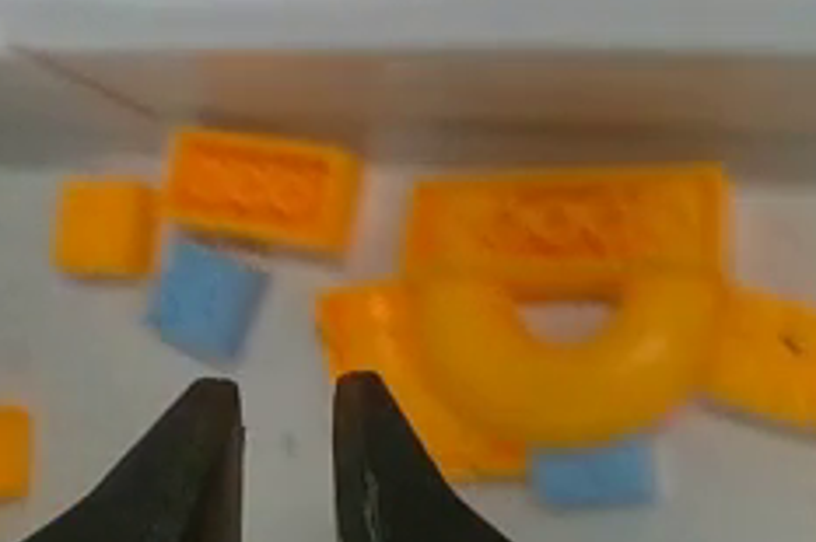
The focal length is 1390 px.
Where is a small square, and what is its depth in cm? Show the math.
Position in the image: (208, 295)
Edge pixels: (187, 350), (223, 252)
Span in pixels = sqrt((223 - 187)^2 + (350 - 252)^2) = 104 px
Actual span ≈ 1.8 cm
Depth = focal length * actual span / span in pixels = 1390 * 1.8 / 104 = 24.1 cm
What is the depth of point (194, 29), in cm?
24.4
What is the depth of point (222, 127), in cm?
24.5
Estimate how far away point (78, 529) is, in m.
0.100
